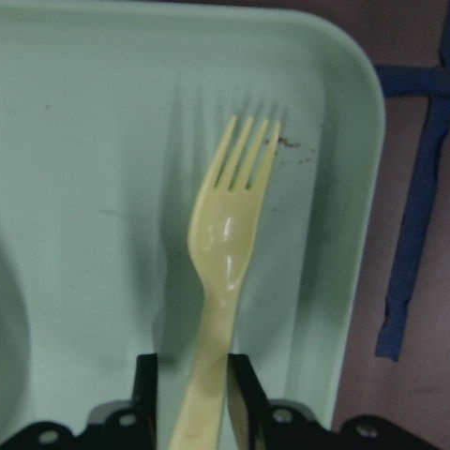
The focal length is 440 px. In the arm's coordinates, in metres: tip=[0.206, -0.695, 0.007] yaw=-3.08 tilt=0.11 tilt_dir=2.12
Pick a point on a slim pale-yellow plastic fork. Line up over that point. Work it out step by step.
Slim pale-yellow plastic fork: at (224, 224)
Where the gripper would land: (192, 381)
Offset right in the image ≈ 0.012 m
Offset up in the image ≈ 0.059 m
Image right, in the arm's axes = (cos(yaw), sin(yaw)) = (cos(-3.08), sin(-3.08)) = (-0.998, -0.062)
Image up, in the arm's axes = (-sin(yaw), cos(yaw)) = (0.062, -0.998)
Move = offset right × image right + offset up × image up = 0.012 × (-0.998, -0.062) + 0.059 × (0.062, -0.998) = (-0.008, -0.060) m
Target = tip + move = (0.206, -0.695) + (-0.008, -0.060) = (0.198, -0.755) m
Distance to move = √((-0.008)² + (-0.060)²) = 0.061 m
Lined up already (within 0.02 m)? 0.061 ≥ 0.02, so no
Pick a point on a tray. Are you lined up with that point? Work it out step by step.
Tray: at (38, 136)
Where the gripper would land: (192, 381)
Offset right in the image ≈ -0.050 m
Offset up in the image ≈ 0.089 m
Image right, in the arm's axes = (cos(yaw), sin(yaw)) = (cos(-3.08), sin(-3.08)) = (-0.998, -0.062)
Image up, in the arm's axes = (-sin(yaw), cos(yaw)) = (0.062, -0.998)
Move = offset right × image right + offset up × image up = -0.050 × (-0.998, -0.062) + 0.089 × (0.062, -0.998) = (0.055, -0.086) m
Target = tip + move = (0.206, -0.695) + (0.055, -0.086) = (0.261, -0.781) m
Distance to move = √(0.055² + (-0.086)²) = 0.102 m
Lined up (within 0.02 m)? 0.102 ≥ 0.02, so no
